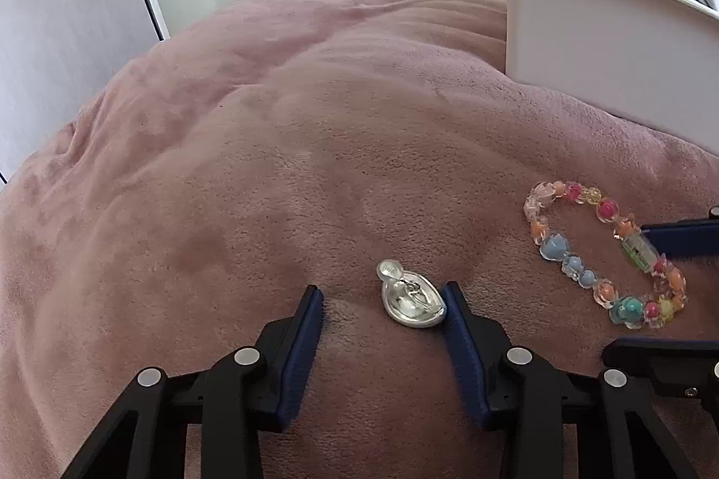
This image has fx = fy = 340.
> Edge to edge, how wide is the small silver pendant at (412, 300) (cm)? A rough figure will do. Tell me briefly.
From the image, the width of the small silver pendant at (412, 300) is estimated at 2cm.
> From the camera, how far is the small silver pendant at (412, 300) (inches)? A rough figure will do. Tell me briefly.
The z-distance from the camera to the small silver pendant at (412, 300) is 4in.
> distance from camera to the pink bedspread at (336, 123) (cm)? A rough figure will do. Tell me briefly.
Seen from the camera, the pink bedspread at (336, 123) lies at a depth of 17cm.
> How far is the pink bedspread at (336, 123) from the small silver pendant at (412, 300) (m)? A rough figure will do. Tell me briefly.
From the pink bedspread at (336, 123) to the small silver pendant at (412, 300) it is 0.11m.
